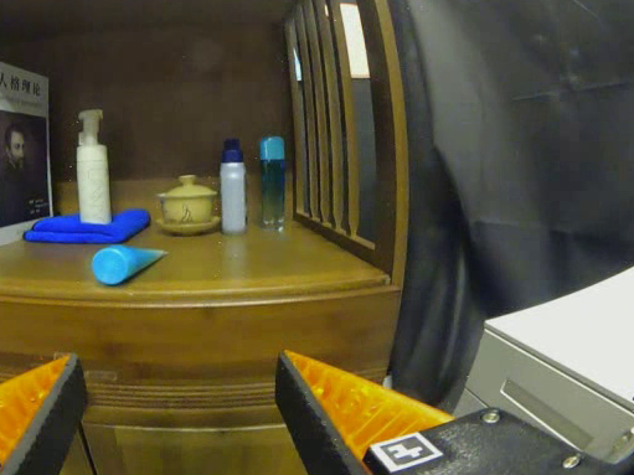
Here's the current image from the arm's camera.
depth at point x=320, y=259: 0.405 m
point x=403, y=258 depth estimate: 0.326 m
line length point x=216, y=137 to the lidded tea bowl @ x=187, y=204: 0.182 m
point x=216, y=137 distance from lens: 0.630 m
